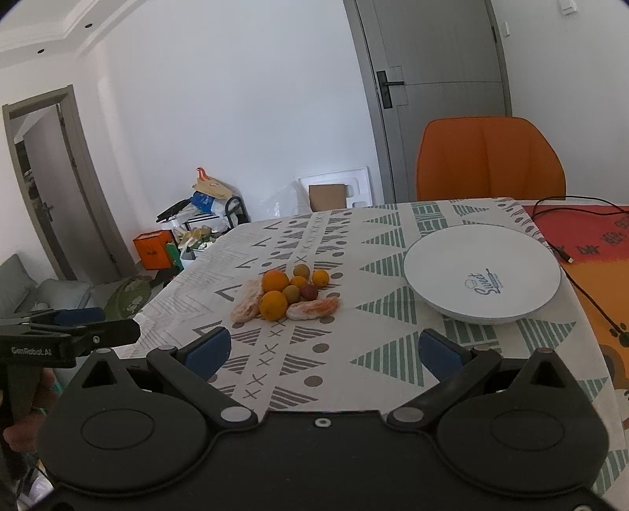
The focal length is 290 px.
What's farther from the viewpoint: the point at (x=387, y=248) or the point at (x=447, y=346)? the point at (x=387, y=248)
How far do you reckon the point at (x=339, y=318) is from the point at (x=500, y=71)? 180 centimetres
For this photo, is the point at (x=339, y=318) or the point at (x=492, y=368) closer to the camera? the point at (x=492, y=368)
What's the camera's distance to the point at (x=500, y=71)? 123 centimetres
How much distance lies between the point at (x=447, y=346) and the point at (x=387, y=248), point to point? 38 centimetres
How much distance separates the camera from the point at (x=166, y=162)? 204 centimetres
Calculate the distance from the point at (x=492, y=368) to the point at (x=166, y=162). 251 centimetres
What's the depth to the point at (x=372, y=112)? 157 centimetres
